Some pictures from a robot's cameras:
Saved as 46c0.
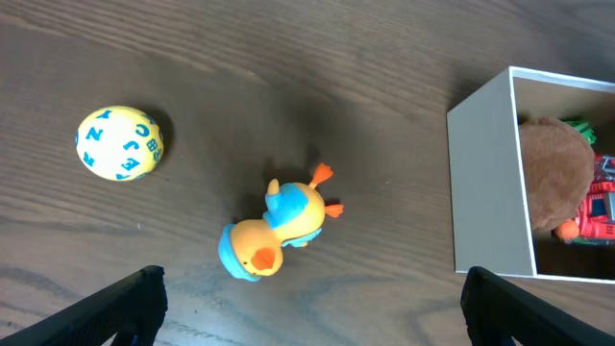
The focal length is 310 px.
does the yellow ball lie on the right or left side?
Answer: Left.
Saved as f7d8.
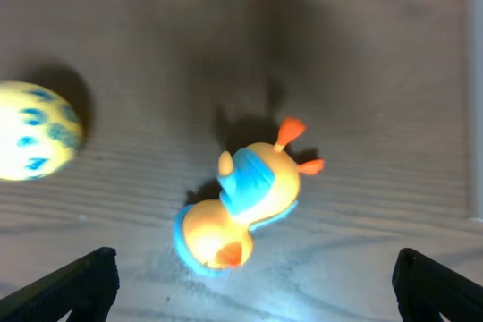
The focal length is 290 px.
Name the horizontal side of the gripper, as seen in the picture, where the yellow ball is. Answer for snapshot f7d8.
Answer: Left.
